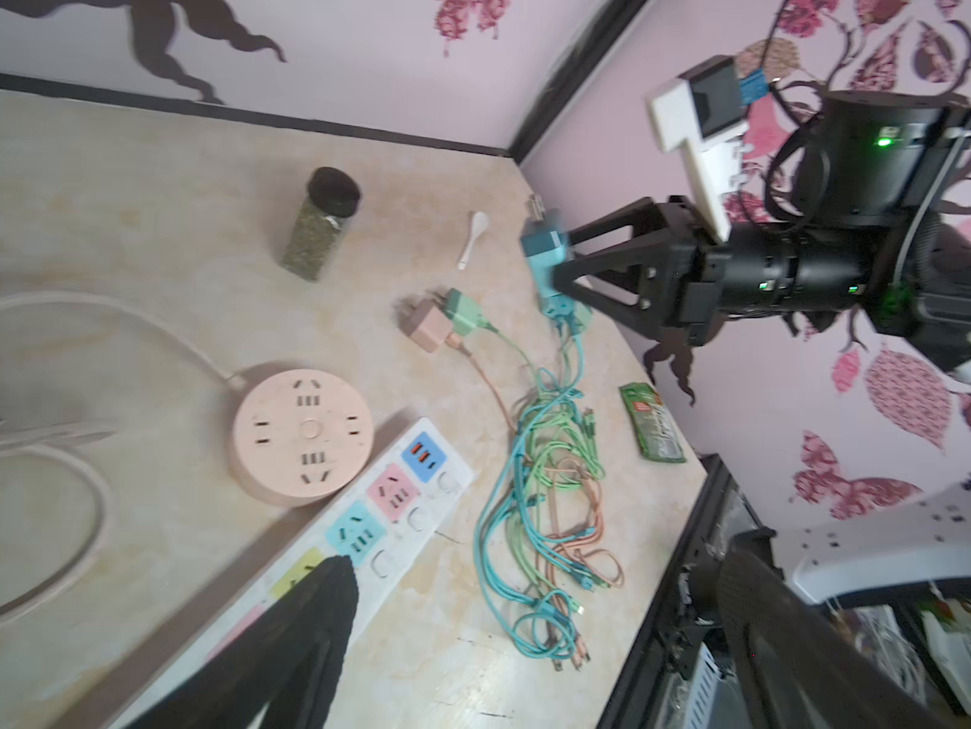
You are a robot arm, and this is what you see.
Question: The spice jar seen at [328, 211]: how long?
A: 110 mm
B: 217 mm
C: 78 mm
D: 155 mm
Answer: A

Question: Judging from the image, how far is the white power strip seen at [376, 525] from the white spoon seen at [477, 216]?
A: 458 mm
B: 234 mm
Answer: A

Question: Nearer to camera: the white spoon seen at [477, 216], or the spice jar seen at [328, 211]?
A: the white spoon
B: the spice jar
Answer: B

